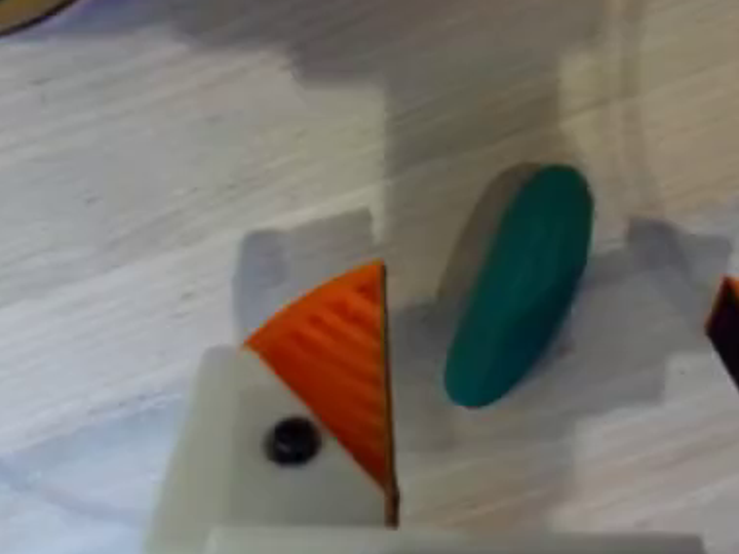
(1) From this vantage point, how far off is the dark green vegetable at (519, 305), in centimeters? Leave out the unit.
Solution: 23.3
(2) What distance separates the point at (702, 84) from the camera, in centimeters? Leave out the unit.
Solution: 24.5
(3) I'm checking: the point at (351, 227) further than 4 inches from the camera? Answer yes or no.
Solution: Yes
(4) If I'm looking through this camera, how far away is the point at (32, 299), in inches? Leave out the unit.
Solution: 9.7
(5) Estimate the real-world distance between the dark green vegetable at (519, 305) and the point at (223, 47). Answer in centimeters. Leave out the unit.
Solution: 12.8
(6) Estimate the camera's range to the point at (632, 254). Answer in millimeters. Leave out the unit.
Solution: 260
